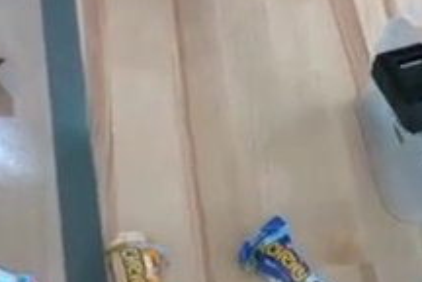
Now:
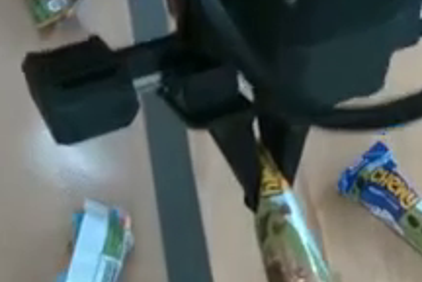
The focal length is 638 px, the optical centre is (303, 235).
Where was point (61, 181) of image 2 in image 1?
out of view
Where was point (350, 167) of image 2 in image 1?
[249, 239]
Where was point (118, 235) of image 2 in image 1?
out of view
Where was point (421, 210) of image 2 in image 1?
out of view
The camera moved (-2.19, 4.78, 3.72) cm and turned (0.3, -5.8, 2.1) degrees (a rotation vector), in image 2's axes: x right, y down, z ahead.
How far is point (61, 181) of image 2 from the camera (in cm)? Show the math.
Same point in image 1: out of view, so can't triangulate
Depth ≈ 36.6 cm
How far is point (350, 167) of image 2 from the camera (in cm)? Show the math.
Same point in image 1: (249, 239)
Lens distortion: small
Without the rotation = (249, 239) rotated by (-0.3, 5.8, -2.1) degrees = (314, 243)
Disparity in y = 243 − 167 = 76 px
Pixels from centre = 243 − 235 = 8 px
Depth = (focal length × move down − pixels from centre × move ahead) ÷ disparity = (638 × 4.78 − 8 × 3.72) ÷ 76 = (3049.64 − 29.76) ÷ 76 = 3019.88 ÷ 76 = 39.7 cm
